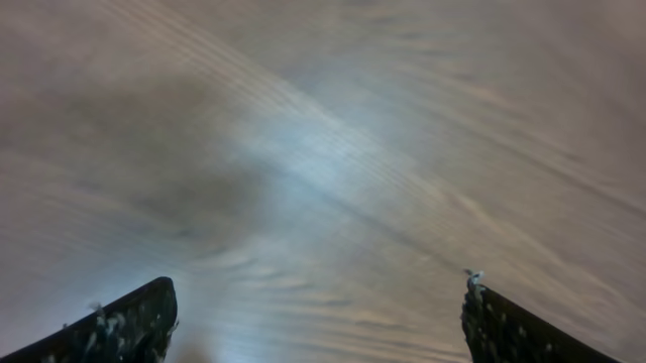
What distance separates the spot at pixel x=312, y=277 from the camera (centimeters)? 33.5 centimeters
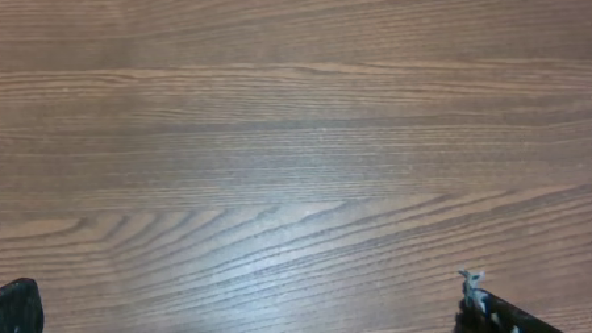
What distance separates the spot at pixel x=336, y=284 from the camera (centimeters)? 39.9 centimeters
